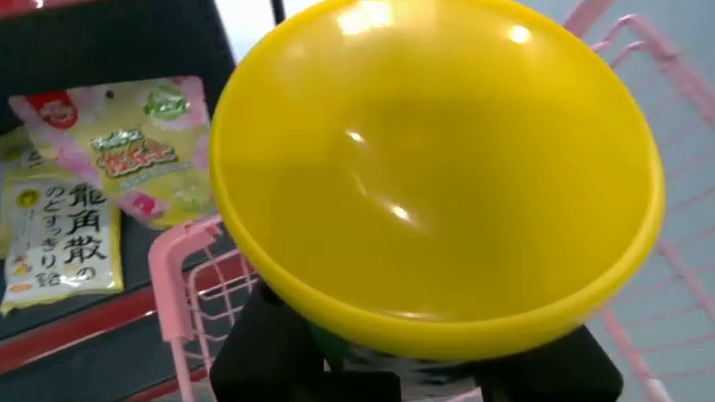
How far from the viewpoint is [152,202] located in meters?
0.454

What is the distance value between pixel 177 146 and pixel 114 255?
0.611ft

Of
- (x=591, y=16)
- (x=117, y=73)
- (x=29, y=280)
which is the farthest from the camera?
(x=117, y=73)

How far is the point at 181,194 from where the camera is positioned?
0.456 m

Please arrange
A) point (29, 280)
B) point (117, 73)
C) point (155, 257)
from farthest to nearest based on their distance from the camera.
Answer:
point (117, 73) → point (29, 280) → point (155, 257)

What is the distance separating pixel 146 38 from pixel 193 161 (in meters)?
0.240

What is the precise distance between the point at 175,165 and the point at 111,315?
0.214 m

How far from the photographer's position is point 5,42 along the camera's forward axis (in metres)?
0.463

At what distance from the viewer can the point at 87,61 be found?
0.522 meters

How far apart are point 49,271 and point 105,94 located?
240 mm

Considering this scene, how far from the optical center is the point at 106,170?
1.350 ft

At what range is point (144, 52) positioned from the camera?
0.545 metres

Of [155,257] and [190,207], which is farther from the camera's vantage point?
[190,207]

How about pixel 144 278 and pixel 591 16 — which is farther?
pixel 144 278

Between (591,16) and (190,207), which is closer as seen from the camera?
(591,16)

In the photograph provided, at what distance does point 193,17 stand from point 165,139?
0.792ft

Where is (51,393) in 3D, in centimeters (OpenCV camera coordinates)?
(-61.1, 38.3, 76.8)

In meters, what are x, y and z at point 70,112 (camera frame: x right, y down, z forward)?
(-0.277, -0.086, 0.374)

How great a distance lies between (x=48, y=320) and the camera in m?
0.452

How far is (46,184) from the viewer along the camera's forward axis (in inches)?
19.73

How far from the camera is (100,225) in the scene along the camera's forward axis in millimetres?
487

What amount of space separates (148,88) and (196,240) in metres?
0.178

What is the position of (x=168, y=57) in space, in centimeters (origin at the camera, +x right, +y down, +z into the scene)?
(-27.4, -20.8, 56.2)
